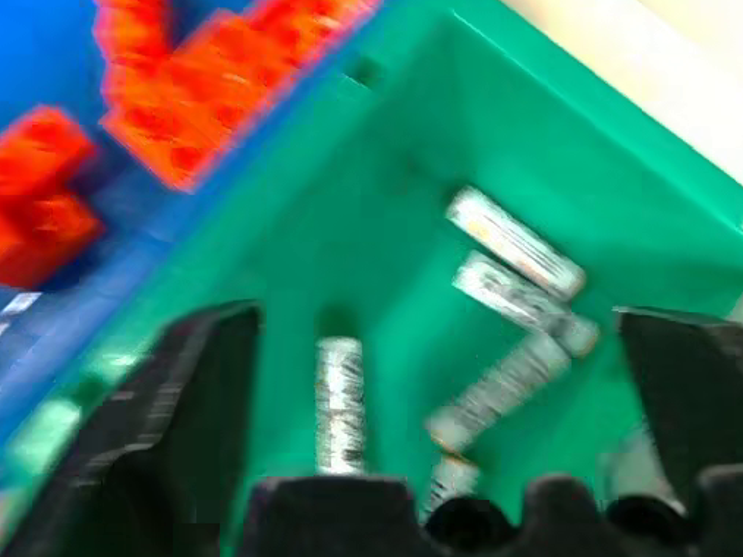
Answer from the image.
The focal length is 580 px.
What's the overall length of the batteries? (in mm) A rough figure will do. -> 55 millimetres
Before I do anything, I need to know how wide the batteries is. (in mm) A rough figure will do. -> 15 millimetres
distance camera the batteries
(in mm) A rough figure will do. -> 200 millimetres
